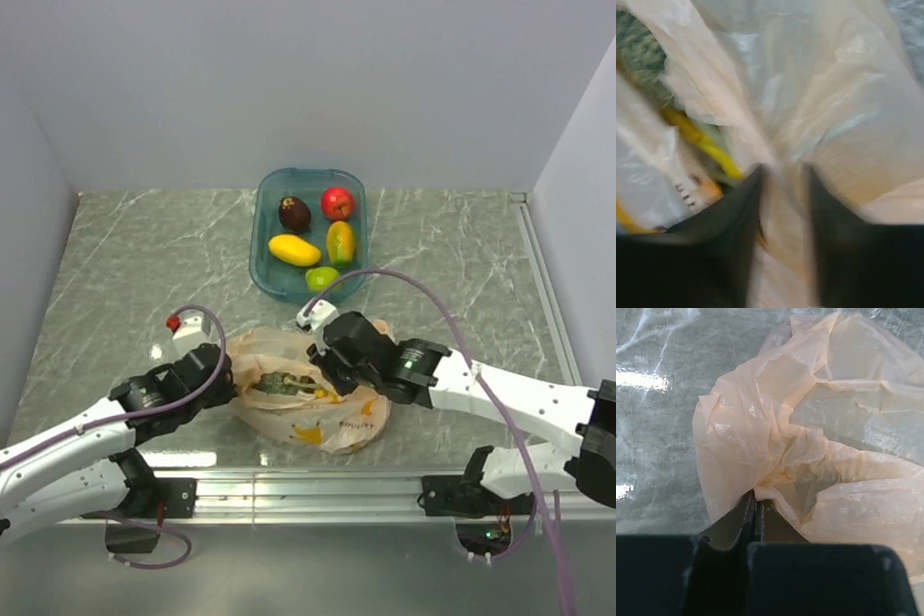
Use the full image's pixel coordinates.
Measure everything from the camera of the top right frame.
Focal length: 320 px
> Forward distance along the gripper's pointing direction, fingertips to the melon at (x=625, y=41)? (Unit: cm) Tell me briefly.
About 5.8 centimeters.
> Give the horizontal offset in the image from the fingertips to the melon at (x=625, y=41). (Unit: cm) Tell me briefly.
8.3 centimeters left, roughly.
